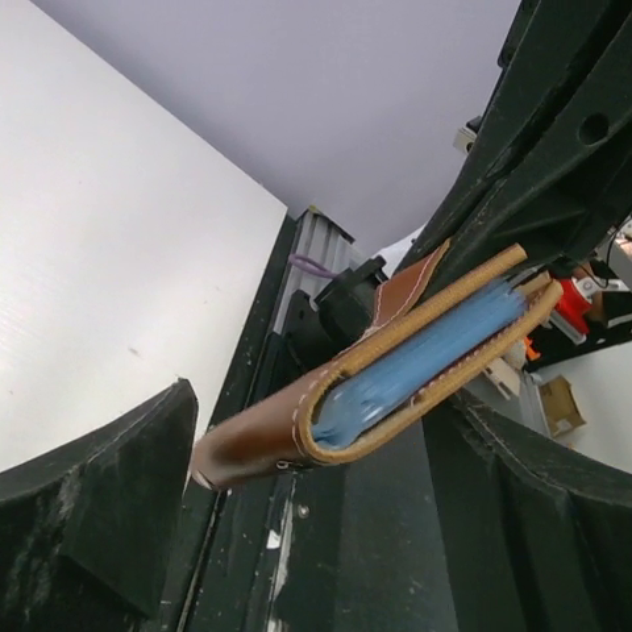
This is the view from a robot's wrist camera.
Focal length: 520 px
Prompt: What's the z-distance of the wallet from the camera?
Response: around 12.4 cm

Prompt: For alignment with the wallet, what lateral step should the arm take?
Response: 1.0 cm left

